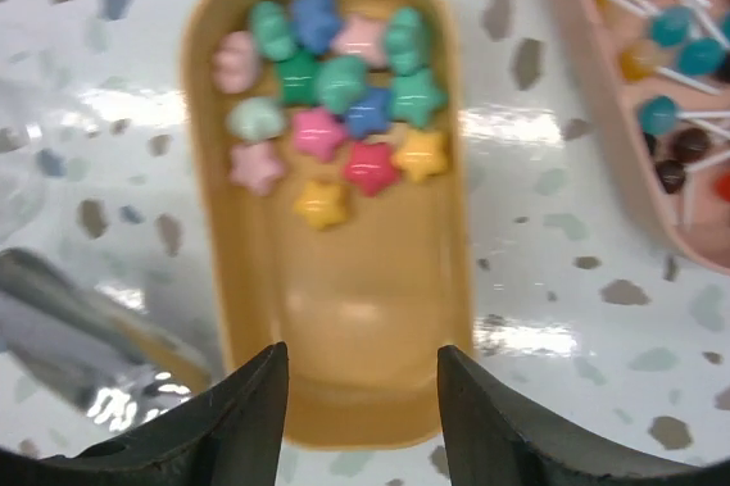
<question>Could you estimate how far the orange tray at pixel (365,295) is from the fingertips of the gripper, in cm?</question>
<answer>approx. 9.4 centimetres</answer>
